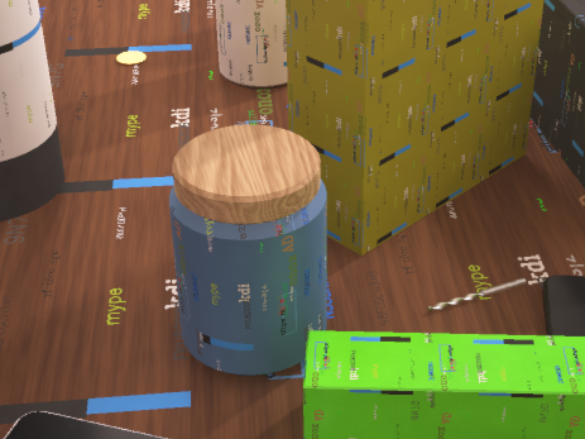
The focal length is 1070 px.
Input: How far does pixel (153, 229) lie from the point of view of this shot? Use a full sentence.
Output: The camera's distance to pixel (153, 229) comes out to 634 millimeters.
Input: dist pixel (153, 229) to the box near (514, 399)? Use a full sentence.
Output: The direct distance between pixel (153, 229) and the box near (514, 399) works out to 262 millimeters.
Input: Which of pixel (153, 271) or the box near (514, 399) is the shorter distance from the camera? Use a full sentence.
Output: Comparing pixel (153, 271) with the box near (514, 399), the nearer to the camera is the box near (514, 399).
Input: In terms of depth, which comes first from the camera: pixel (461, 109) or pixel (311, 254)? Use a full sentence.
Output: Of pixel (461, 109) and pixel (311, 254), the one in front from the camera's view is pixel (311, 254).
